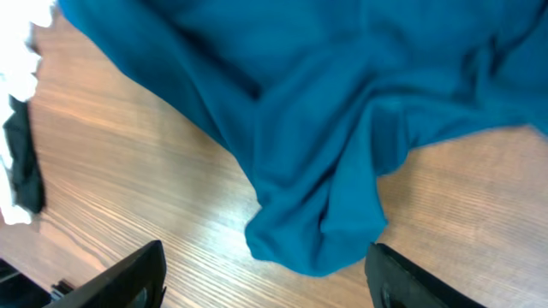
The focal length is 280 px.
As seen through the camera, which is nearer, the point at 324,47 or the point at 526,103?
the point at 526,103

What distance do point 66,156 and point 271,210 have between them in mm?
409

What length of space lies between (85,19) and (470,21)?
0.404m

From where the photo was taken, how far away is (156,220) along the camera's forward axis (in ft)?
1.333

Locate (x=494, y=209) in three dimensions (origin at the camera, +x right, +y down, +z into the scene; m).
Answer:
(0.184, 0.046, 0.226)

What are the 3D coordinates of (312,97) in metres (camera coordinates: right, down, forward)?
(0.038, -0.052, 0.256)

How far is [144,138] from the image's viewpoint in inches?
15.23

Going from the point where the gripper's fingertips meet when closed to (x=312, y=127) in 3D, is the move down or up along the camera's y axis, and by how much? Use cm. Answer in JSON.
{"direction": "up", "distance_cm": 5.9}

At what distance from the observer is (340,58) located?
0.245 meters

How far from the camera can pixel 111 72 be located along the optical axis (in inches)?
15.43

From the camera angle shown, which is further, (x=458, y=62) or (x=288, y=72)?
(x=288, y=72)

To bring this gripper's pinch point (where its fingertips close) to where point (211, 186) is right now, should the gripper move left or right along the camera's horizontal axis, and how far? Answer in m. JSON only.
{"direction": "left", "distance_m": 0.076}

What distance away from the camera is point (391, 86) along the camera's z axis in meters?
0.230

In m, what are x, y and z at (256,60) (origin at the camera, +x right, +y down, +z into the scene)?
(-0.015, -0.095, 0.285)

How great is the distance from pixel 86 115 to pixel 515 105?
523mm

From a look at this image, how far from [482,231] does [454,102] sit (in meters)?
0.114

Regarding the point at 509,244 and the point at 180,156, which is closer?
the point at 509,244

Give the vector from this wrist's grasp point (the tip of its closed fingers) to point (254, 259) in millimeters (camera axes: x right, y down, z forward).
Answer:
(-20, 96, 246)

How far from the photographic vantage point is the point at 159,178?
1.271 feet

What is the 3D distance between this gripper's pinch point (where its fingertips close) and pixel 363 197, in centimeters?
16.0

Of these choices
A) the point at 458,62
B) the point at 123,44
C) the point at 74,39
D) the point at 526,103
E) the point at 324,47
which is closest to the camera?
the point at 526,103

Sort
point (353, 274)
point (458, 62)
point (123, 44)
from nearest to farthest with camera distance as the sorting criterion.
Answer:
point (458, 62) < point (353, 274) < point (123, 44)

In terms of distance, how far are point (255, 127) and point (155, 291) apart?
20.3 centimetres

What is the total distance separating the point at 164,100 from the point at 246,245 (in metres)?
0.201

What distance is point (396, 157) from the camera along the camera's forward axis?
0.237m

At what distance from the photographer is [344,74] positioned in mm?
244

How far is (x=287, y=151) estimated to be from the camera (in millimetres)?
272
